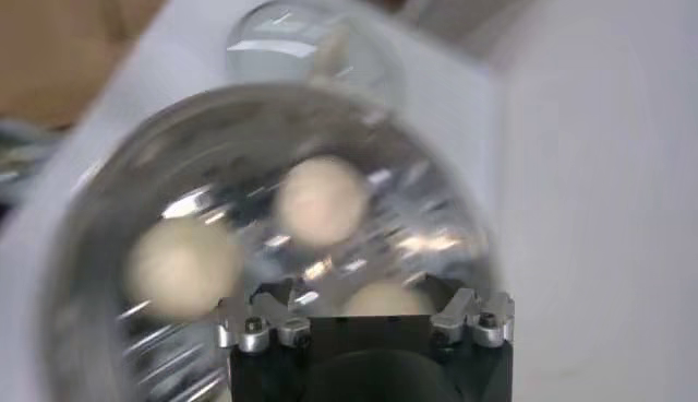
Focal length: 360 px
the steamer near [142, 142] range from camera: 24.4 cm.
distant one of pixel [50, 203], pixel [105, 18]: Pixel [105, 18].
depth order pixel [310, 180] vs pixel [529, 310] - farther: Pixel [529, 310].
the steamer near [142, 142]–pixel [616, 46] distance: 64.8 cm.
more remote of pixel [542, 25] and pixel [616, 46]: Pixel [542, 25].
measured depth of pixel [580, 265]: 53.2 cm.
